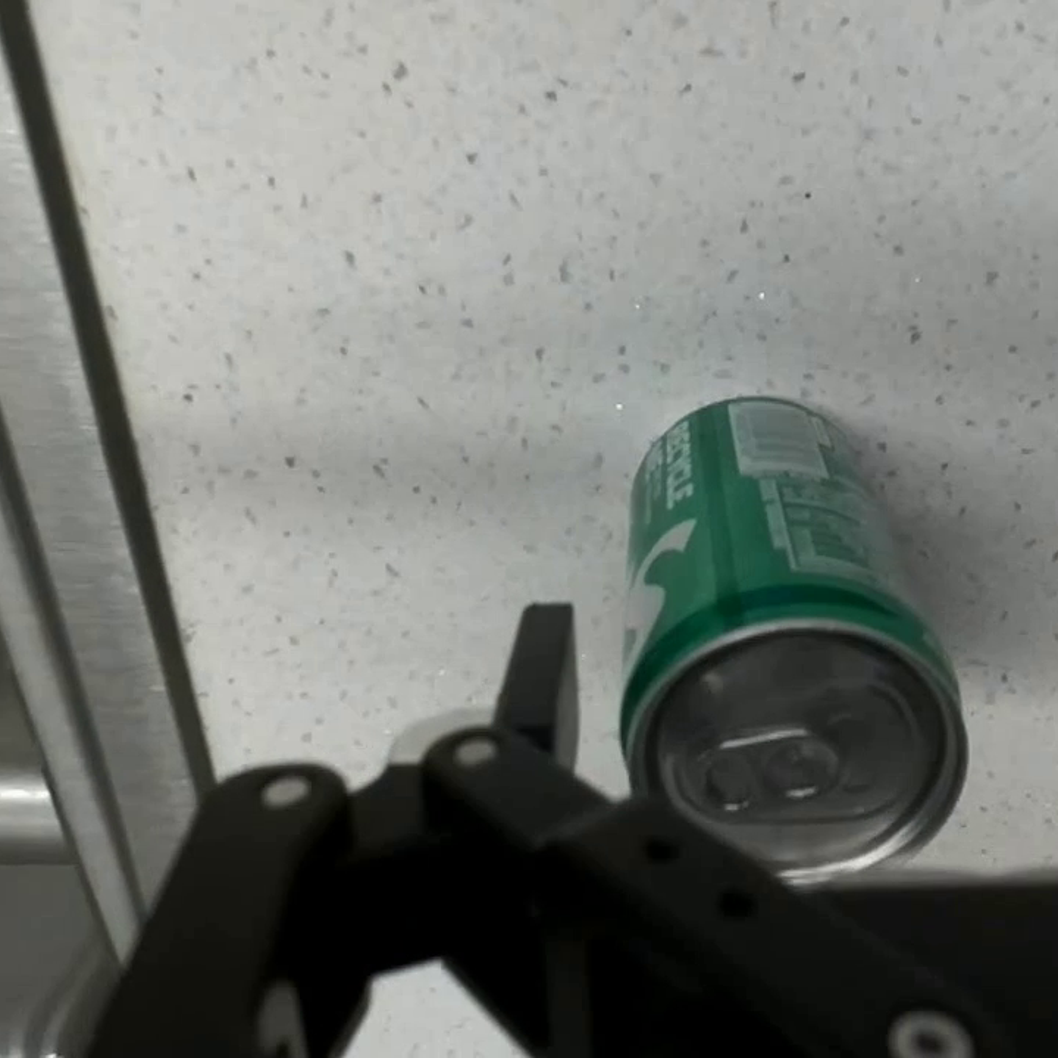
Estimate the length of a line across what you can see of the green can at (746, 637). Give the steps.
Actual span ~ 5.1 cm
Edge pixels: (623, 637), (938, 637)
Span in the image = 938 - 623 = 315 px
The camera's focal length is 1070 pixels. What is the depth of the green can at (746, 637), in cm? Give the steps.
Distance = focal length * actual span / span in the image = 1070 * 5.1 / 315 = 17.3 cm
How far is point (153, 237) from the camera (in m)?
0.24
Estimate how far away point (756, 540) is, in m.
0.18
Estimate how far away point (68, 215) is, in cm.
23.4
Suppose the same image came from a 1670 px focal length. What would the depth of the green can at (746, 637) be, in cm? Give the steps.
Distance = focal length * actual span / span in the image = 1670 * 5.1 / 315 = 27.0 cm
